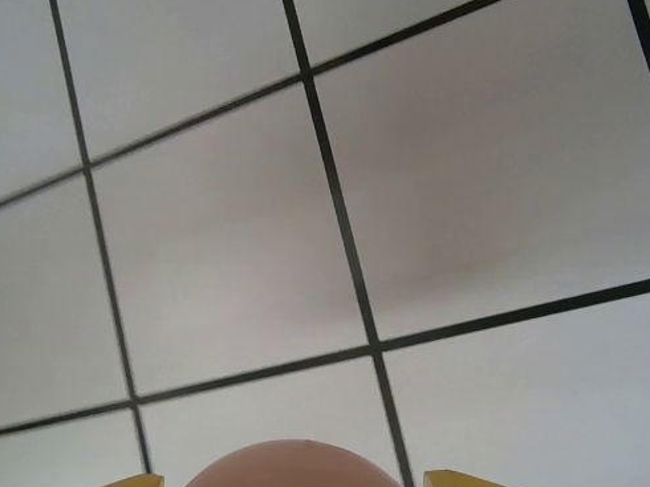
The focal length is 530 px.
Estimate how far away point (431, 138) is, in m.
0.172
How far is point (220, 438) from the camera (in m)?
0.197
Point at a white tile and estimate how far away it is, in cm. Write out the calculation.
Location: (512, 179)
Edge pixels: (472, 14), (544, 300)
Apparent span = sqrt((544 - 472)**2 + (300 - 14)**2) = 295 px
Real span ~ 9.5 cm
Distance = focal length * real span / apparent span = 530 * 9.5 / 295 = 17.1 cm
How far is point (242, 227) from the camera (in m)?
0.195
